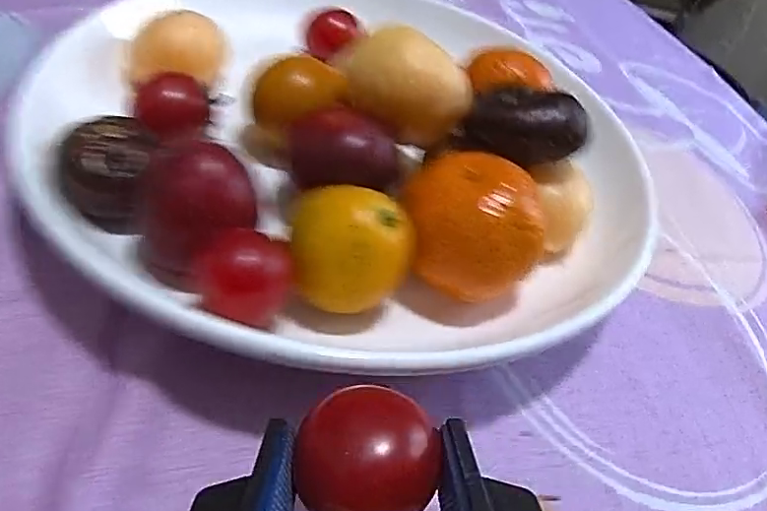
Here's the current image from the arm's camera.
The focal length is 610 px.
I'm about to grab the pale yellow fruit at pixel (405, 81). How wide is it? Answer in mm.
I'd say 47 millimeters.
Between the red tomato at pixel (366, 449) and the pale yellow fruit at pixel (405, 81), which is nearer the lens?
The closer one is the red tomato.
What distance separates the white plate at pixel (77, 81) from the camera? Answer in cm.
The depth is 22.1 centimeters.
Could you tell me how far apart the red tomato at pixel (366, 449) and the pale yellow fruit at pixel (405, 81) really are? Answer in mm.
Somewhere around 133 millimeters.
